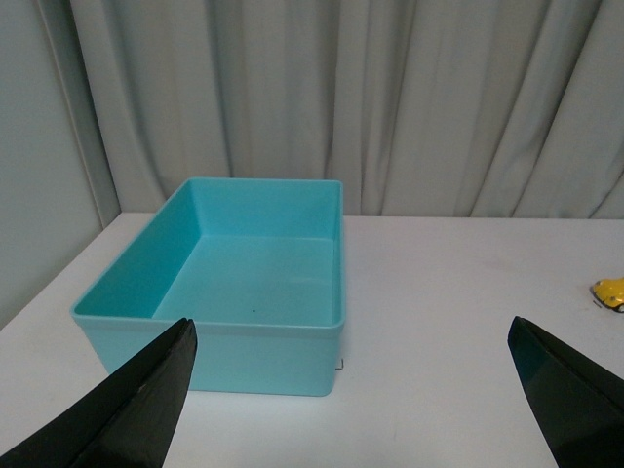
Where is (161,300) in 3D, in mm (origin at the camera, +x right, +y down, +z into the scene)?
(-186, 76, 479)

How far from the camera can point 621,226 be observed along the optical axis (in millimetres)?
690

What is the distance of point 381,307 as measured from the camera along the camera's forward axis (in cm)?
48.9

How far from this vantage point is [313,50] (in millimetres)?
539

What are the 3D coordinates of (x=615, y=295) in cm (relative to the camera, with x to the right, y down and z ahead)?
(38.0, 7.0, 48.3)

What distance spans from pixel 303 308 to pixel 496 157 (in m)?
0.394

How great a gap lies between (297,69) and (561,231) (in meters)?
0.526

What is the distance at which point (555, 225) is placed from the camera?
68.7cm

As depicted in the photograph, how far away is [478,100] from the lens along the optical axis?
1.868 feet

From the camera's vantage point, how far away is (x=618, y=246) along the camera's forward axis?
2.088 feet

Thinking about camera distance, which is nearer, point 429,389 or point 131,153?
point 429,389

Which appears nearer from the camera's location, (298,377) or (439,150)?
(298,377)

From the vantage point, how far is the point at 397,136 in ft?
1.970

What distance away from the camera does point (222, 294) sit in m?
0.498

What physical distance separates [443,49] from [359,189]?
9.19 inches

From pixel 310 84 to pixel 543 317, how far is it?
44.0 centimetres

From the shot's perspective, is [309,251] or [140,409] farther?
[309,251]

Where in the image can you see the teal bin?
(210, 327)
